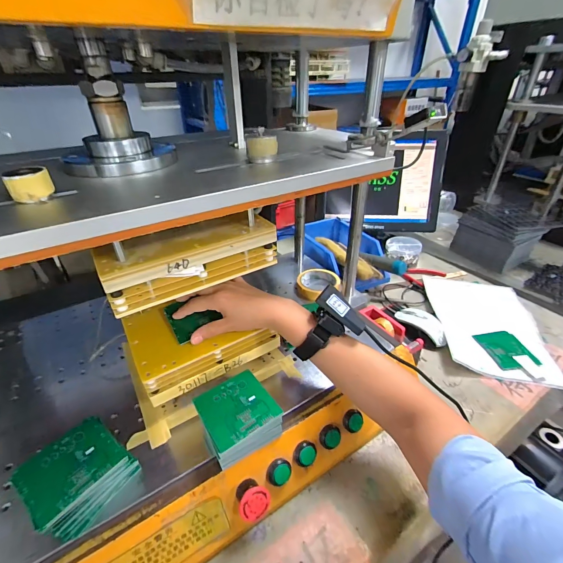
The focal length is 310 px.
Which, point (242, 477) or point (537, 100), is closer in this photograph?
point (242, 477)

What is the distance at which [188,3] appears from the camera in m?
0.23

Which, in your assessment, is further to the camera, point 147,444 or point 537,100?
point 537,100

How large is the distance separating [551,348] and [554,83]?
47.26 inches

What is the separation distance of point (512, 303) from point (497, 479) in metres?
0.59

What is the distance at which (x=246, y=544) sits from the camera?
377 mm

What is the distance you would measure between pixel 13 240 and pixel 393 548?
0.51 m

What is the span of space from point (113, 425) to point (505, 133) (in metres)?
1.28

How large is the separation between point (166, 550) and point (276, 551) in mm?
126

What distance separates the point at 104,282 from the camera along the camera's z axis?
0.30m

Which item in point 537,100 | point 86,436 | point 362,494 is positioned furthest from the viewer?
point 537,100

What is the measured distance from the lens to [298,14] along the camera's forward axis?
27.4 centimetres

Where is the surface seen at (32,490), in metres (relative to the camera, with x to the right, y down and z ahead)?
(-0.254, 0.213, 0.317)

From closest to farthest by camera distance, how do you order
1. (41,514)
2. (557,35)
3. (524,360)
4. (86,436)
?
(41,514) < (86,436) < (524,360) < (557,35)

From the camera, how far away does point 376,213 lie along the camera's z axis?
3.040 ft

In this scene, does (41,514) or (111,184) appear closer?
(41,514)

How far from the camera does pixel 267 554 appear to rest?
366 millimetres

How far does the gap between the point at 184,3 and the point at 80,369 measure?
0.49 meters

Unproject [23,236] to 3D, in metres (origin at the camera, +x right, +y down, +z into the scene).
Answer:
(-0.192, -0.034, 0.231)

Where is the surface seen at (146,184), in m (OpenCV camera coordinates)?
(-0.169, -0.122, 0.390)

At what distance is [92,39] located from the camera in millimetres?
327

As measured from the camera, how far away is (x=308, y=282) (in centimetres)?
68.7

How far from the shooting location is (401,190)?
89.3 centimetres
